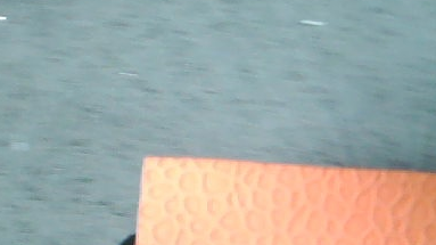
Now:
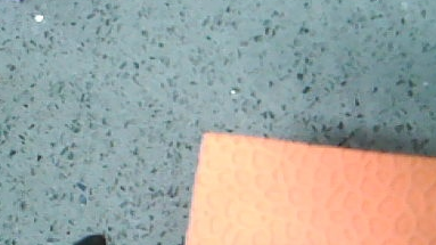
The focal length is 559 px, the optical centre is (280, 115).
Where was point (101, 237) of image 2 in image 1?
on the gripper
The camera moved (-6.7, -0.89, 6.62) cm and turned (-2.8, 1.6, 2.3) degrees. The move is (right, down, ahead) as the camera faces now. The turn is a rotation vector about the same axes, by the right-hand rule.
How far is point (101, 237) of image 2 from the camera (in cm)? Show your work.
Same point in image 1: it moves with the camera, so can't triangulate
Estimated depth ≈ 11.3 cm
